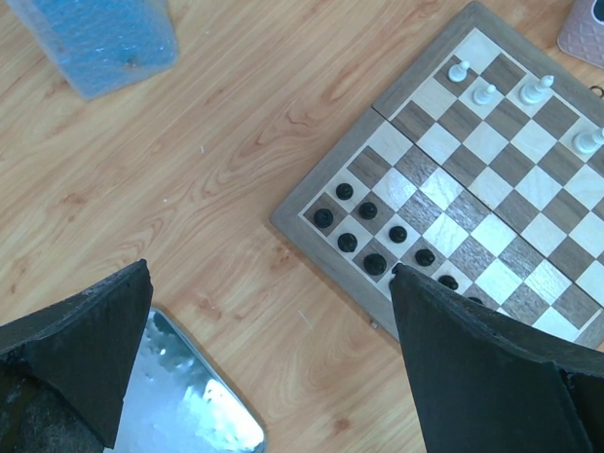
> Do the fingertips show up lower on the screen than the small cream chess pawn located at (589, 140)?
Yes.
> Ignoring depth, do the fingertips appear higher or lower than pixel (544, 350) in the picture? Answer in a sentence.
In the picture, the fingertips appear higher than pixel (544, 350).
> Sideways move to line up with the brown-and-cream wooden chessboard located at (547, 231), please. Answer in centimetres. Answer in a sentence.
Compared with the fingertips, the brown-and-cream wooden chessboard located at (547, 231) sits off to the side by 24.3 cm to the right.
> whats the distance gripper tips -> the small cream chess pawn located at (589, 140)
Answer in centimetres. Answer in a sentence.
The straight-line distance between the gripper tips and the small cream chess pawn located at (589, 140) is 37.1 cm.
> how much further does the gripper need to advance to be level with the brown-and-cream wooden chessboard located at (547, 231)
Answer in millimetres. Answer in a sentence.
The forward offset of the brown-and-cream wooden chessboard located at (547, 231) from the gripper's fingertips along the gripper's pointing direction is 149 mm.
